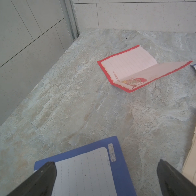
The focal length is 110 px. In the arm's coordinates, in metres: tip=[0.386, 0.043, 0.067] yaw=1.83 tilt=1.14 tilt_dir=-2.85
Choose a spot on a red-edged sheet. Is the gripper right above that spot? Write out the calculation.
Red-edged sheet: at (128, 67)
Going straight down, the gripper lands at: (110, 175)
Gap right in the picture ≈ 0.044 m
Gap up in the picture ≈ 0.194 m
Picture right, in the arm's axes = (cos(yaw), sin(yaw)) = (cos(1.83), sin(1.83)) = (-0.256, 0.967)
Picture up, in the arm's axes = (-sin(yaw), cos(yaw)) = (-0.967, -0.256)
Move = gap right × picture right + gap up × picture up = 0.044 × (-0.256, 0.967) + 0.194 × (-0.967, -0.256) = (-0.199, -0.007) m
Goal = tip + move = (0.386, 0.043) + (-0.199, -0.007) = (0.187, 0.036) m
Length of the move = √((-0.199)² + (-0.007)²) = 0.199 m
Lined up (within 0.02 m)? 0.199 ≥ 0.02, so no
